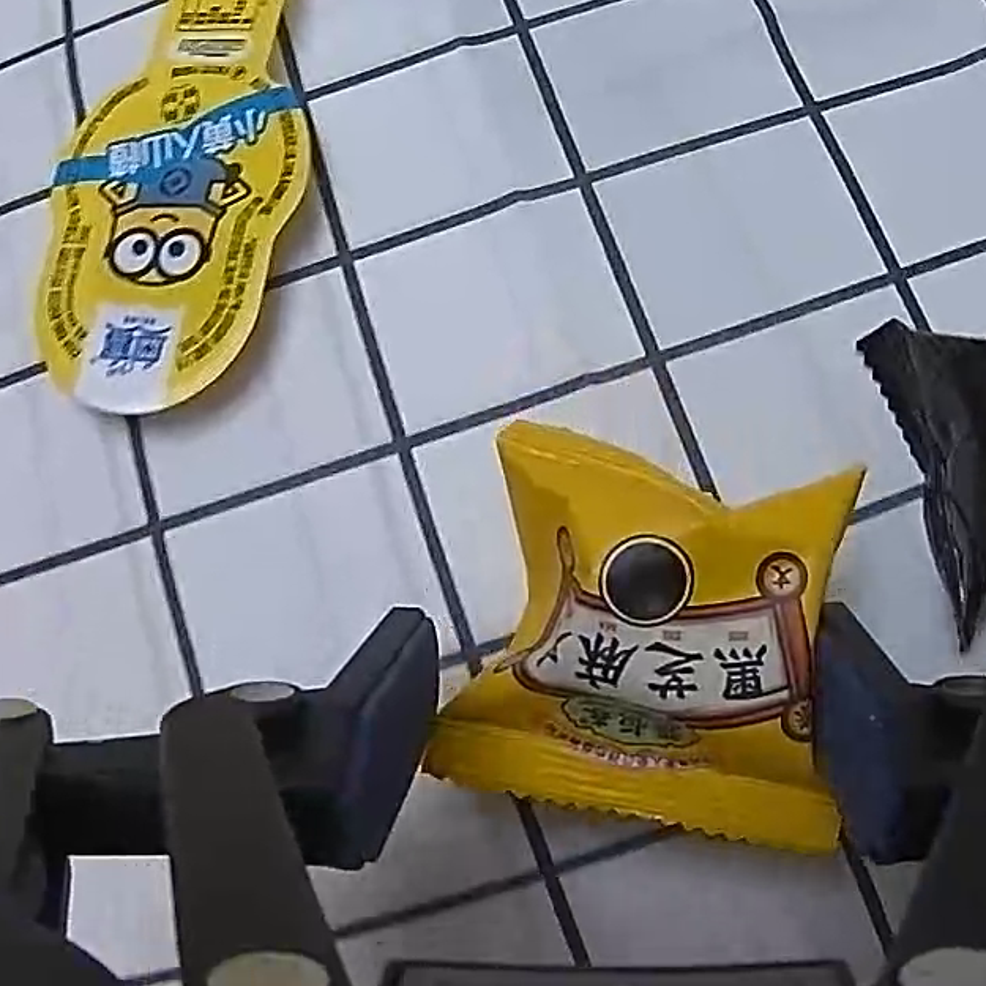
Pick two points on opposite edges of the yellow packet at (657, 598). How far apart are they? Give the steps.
Physical size ~ 4.1 cm
Edge pixels: (629, 812), (673, 479)
Apparent size = sqrt((673 - 629)**2 + (812 - 479)**2) = 336 px
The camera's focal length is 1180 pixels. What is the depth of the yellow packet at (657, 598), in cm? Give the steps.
Distance from the camera = focal length * physical size / apparent size = 1180 * 4.1 / 336 = 14.4 cm
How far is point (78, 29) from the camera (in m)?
0.23
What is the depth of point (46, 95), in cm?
22.7
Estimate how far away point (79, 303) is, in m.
0.20
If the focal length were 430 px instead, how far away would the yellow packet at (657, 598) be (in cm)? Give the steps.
Distance from the camera = focal length * physical size / apparent size = 430 * 4.1 / 336 = 5.2 cm
